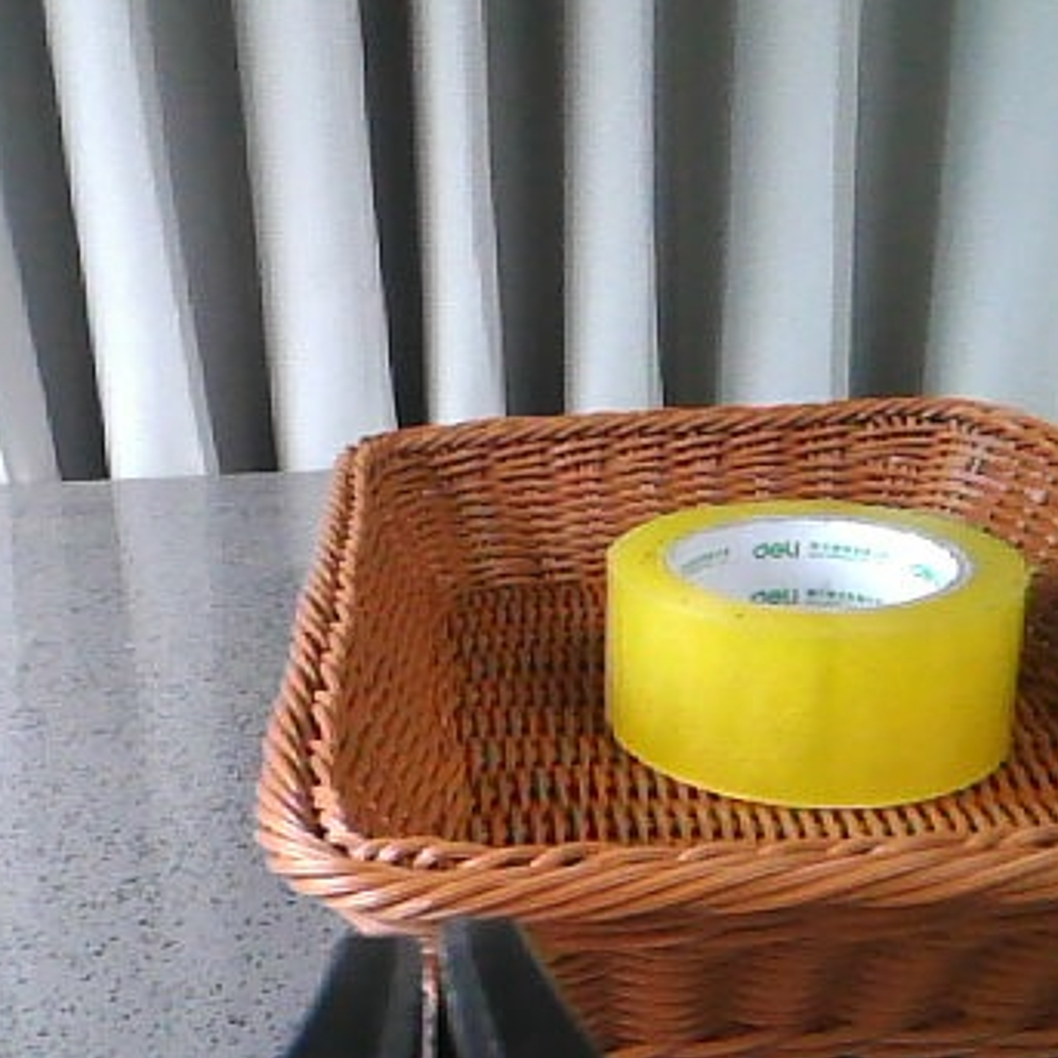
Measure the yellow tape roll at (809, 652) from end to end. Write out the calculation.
Real size ≈ 10.5 cm
Edges: (609, 653), (1016, 653)
Apparent size = 1016 − 609 = 407 px
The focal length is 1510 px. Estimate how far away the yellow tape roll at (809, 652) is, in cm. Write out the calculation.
Depth = focal length × real size / apparent size = 1510 × 10.5 / 407 = 39.0 cm
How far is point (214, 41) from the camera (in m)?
0.74
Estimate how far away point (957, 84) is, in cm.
73.4
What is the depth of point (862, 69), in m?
0.72
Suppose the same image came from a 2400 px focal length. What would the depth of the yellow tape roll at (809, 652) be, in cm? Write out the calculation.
Depth = focal length × real size / apparent size = 2400 × 10.5 / 407 = 61.9 cm
